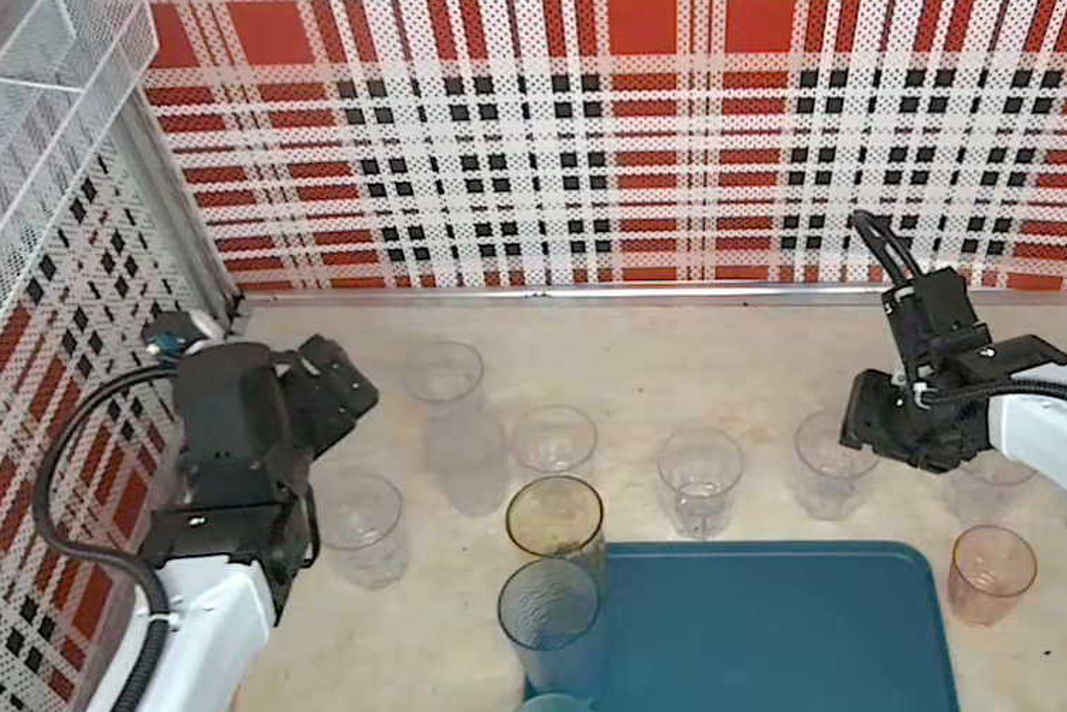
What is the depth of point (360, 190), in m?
1.166
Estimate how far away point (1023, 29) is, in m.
1.020
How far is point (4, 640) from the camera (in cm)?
87.7
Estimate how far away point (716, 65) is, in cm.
105.2
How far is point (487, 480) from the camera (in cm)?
99.9
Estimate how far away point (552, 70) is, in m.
1.054
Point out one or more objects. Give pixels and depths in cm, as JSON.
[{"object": "blue frosted plastic cup", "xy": [551, 606], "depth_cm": 89.3}, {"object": "teal plastic tray", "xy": [825, 691], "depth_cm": 91.6}, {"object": "clear cup beside frosted", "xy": [545, 438], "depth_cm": 106.9}, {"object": "frosted clear plastic cup", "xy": [464, 445], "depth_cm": 99.0}, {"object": "clear cup", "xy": [443, 374], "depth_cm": 112.0}]
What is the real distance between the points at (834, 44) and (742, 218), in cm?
25.6
